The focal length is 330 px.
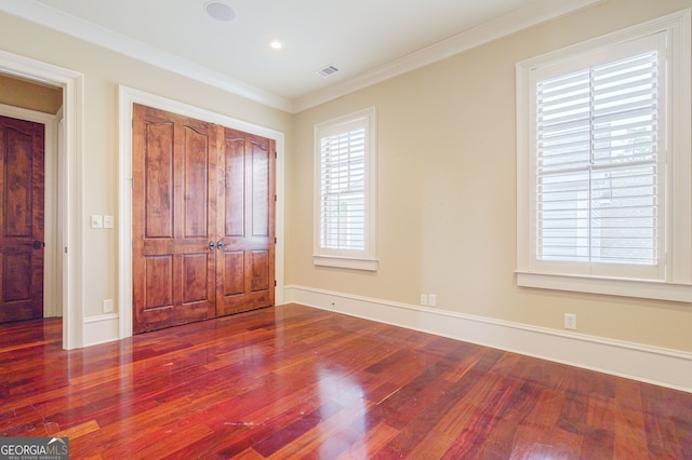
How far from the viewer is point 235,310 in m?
4.29

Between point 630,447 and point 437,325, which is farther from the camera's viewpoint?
point 437,325

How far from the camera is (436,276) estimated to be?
11.4ft

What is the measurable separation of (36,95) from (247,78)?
2.56 m

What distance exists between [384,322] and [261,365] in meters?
1.67

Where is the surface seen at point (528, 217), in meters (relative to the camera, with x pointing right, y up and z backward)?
(1.59, 0.11, -2.87)

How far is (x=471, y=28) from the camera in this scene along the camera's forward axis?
3.11 m

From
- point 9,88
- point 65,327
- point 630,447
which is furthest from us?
point 9,88

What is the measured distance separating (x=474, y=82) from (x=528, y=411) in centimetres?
282

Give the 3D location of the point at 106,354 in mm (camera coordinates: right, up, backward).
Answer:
(-2078, -1083, -2848)

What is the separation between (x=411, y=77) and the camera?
12.1 ft

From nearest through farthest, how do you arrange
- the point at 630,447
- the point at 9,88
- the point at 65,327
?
the point at 630,447
the point at 65,327
the point at 9,88

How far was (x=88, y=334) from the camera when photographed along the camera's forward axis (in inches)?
121

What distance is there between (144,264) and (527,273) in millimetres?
3772

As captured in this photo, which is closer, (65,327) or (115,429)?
(115,429)

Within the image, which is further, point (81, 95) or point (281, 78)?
point (281, 78)

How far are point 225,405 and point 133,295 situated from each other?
2.01m

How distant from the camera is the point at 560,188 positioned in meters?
2.72

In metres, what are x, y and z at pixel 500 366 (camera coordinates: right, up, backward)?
(1.25, -1.11, -2.66)

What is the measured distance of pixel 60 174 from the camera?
4.12 m

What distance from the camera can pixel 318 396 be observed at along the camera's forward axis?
2.16 metres

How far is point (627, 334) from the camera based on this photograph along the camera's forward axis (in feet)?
8.09

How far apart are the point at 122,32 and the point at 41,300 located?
336 cm
